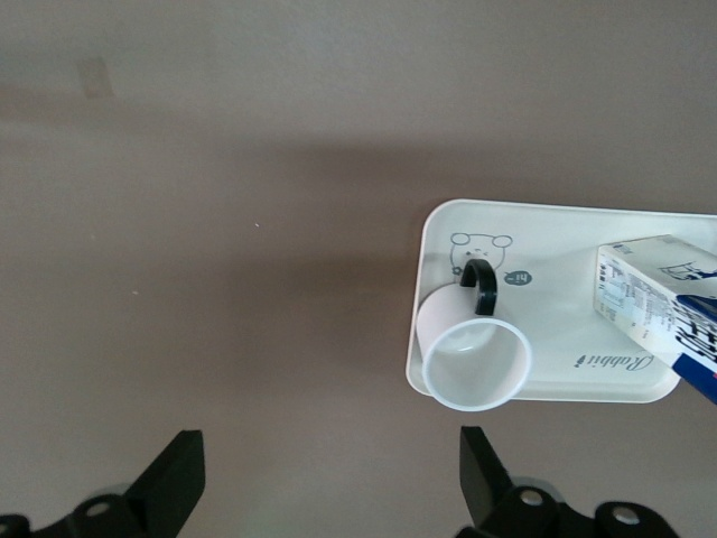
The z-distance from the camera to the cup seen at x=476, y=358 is 45.6 cm.
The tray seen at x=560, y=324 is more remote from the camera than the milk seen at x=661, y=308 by 10.0 cm.
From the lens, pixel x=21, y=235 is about 40.5 cm away.
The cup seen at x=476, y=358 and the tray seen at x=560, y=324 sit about 9.5 cm from each other.
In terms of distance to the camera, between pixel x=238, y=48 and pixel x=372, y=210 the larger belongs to pixel x=372, y=210.
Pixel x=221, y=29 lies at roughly 34.5 cm from the camera.
